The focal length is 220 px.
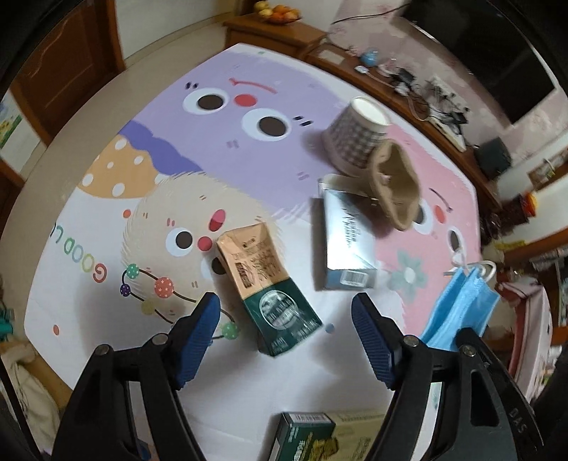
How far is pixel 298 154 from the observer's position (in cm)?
25.9

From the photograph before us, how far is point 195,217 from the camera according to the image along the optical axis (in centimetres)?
20.7

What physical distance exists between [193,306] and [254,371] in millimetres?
84

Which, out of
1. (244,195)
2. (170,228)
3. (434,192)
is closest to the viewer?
(170,228)

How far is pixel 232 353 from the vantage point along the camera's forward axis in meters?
0.18

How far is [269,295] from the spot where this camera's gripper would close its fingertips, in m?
0.04

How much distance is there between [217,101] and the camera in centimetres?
25.6

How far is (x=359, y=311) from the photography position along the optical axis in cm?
10.3

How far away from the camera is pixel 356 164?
0.24 m

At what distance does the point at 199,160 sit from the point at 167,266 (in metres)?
0.12

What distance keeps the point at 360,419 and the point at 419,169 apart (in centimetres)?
38.9

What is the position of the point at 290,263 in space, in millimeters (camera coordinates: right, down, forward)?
(7, 24, 217)

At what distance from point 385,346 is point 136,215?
0.24 meters

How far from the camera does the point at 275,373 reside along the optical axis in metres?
0.18

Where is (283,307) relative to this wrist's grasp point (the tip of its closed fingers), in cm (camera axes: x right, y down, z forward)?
(0.0, 2.0, 4.0)

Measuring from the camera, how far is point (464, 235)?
1.028 feet

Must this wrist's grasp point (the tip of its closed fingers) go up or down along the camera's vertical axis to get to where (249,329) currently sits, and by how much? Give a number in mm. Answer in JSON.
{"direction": "down", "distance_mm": 49}

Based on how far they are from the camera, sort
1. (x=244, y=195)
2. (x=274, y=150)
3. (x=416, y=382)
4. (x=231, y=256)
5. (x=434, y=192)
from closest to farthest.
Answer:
(x=416, y=382) → (x=231, y=256) → (x=244, y=195) → (x=274, y=150) → (x=434, y=192)

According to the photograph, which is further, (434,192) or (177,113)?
(434,192)

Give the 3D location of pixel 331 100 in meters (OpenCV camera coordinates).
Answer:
(0.082, -0.237, 0.312)

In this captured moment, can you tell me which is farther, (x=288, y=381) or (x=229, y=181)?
(x=229, y=181)

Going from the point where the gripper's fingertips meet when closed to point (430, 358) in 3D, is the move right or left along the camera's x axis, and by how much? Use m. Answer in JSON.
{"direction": "right", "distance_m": 0.055}

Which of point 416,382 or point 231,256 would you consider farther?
point 231,256

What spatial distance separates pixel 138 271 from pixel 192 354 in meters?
0.15

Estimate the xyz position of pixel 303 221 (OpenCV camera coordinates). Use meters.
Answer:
(0.022, -0.020, 0.234)

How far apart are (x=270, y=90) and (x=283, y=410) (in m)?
0.42

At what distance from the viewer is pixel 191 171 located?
0.22m
